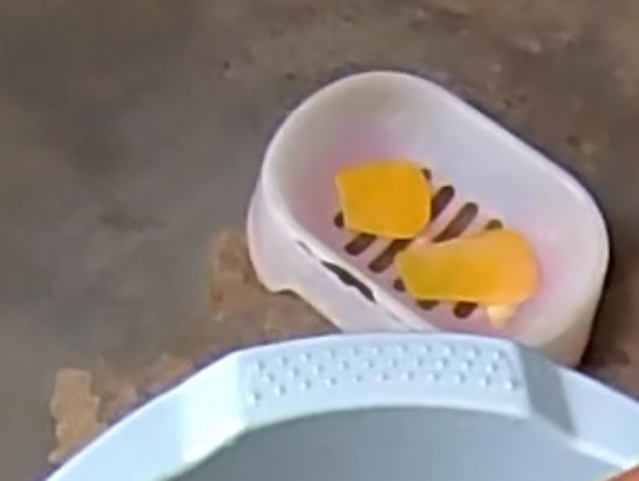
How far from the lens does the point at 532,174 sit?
1.887 ft

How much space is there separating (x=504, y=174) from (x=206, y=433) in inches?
9.54

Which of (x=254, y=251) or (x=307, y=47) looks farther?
(x=307, y=47)

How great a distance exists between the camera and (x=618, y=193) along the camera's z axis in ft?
2.08

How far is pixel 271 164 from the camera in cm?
56.0

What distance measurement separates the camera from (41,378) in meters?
0.56

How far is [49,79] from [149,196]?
8.8cm

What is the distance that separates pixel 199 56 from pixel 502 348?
1.014 ft

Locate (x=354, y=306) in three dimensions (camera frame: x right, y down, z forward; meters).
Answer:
(0.015, 0.028, 0.545)

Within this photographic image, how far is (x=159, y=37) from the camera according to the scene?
2.183ft

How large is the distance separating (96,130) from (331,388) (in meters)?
0.28

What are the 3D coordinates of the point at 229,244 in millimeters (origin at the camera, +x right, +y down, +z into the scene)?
(-43, 2, 606)

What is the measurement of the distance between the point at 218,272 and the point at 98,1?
181mm

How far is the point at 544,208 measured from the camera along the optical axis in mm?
573

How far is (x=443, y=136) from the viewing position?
590 millimetres

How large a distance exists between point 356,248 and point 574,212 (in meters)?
0.10

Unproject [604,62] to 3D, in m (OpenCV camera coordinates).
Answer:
(0.152, -0.096, 0.682)

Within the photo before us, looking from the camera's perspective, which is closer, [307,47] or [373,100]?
[373,100]

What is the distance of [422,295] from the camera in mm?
571

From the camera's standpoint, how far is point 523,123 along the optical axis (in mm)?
655
